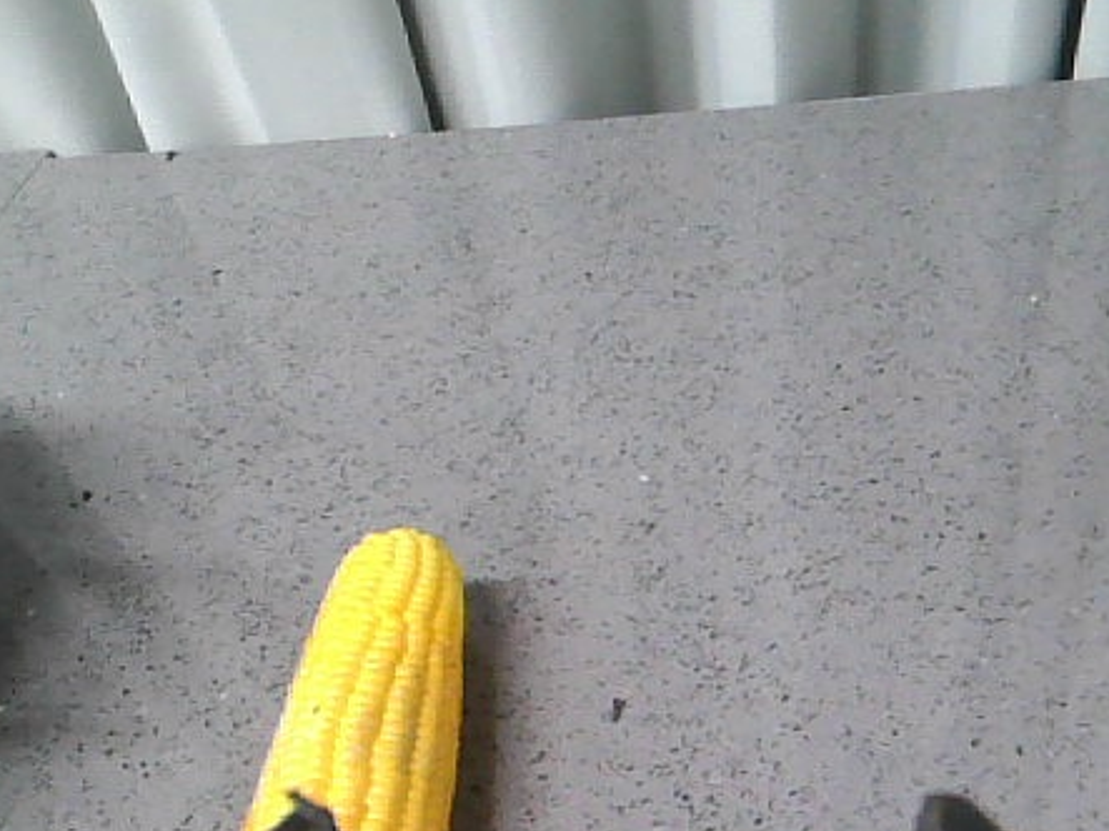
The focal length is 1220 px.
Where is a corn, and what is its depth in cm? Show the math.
Location: (384, 704)
Endpoints: (255, 794), (450, 826)
Apparent span = √((450 - 255)² + (826 - 794)²) = 198 px
Real span ≈ 4.9 cm
Distance = focal length × real span / apparent span = 1220 × 4.9 / 198 = 30.2 cm
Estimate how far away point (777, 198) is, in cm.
53.1
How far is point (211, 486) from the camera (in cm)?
44.9
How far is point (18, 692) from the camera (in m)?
0.39
